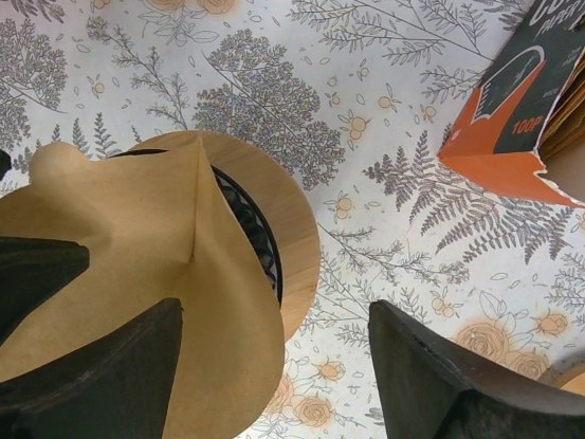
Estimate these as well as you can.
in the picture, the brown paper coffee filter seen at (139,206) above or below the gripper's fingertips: above
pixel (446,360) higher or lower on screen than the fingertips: lower
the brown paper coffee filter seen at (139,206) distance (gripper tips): 0.053 metres
